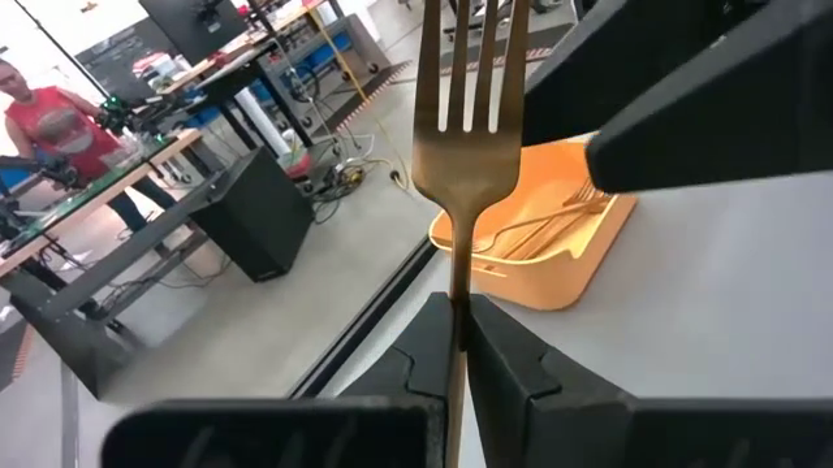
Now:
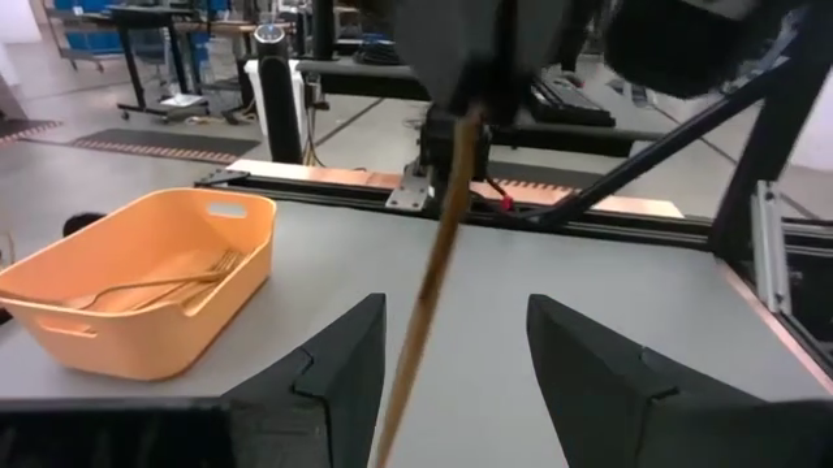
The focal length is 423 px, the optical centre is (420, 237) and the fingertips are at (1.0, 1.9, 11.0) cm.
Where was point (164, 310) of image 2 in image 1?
[559, 255]
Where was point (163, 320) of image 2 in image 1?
[559, 264]
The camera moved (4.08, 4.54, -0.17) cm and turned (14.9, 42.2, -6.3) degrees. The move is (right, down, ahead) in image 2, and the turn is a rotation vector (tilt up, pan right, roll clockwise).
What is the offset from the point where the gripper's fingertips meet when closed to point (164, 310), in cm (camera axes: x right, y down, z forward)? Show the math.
In image 1: (559, 255)
Lens distortion: small
With the camera's turn undone = (559, 255) rotated by (-14.9, -42.2, 6.3) degrees = (219, 376)
Shift in y = 376 - 310 = 66 px
Pixels from centre = 376 - 237 = 139 px
Depth = (focal length * move down - pixels from centre * move ahead) / shift = (423 * 4.54 - 139 * (-0.17)) / 66 = (1920.42 - (-23.63)) / 66 = 1944.05 / 66 = 29.5 cm
Right of the camera = (x - centre x) * depth / focal length = (164 - 420) * 29.5 / 423 = -17.9 cm
Down from the camera = (y - centre y) * depth / focal length = (310 - 237) * 29.5 / 423 = 5.1 cm
Offset = (right, down, depth) - fingertips = (-17.9, 5.1, 29.5) - (1.0, 1.9, 11.0) = (-18.9, 3.2, 18.5) cm
Is that point where the fingertips would close? no
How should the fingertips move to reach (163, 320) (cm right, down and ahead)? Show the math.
In image 1: (559, 264)
Lens distortion: small
With the camera's turn undone = (559, 264) rotated by (-14.9, -42.2, 6.3) degrees = (217, 386)
Shift in y = 386 - 320 = 66 px
Pixels from centre = 386 - 237 = 149 px
Depth = (focal length * move down - pixels from centre * move ahead) / shift = (423 * 4.54 - 149 * (-0.17)) / 66 = (1920.42 - (-25.33)) / 66 = 1945.75 / 66 = 29.5 cm
Right of the camera ~ -18.1 cm
Down from the camera ~ 5.8 cm
Offset = (right, down, depth) - fingertips = (-18.1, 5.8, 29.5) - (1.0, 1.9, 11.0) = (-19.1, 3.9, 18.5) cm
Is that point where the fingertips would close? no
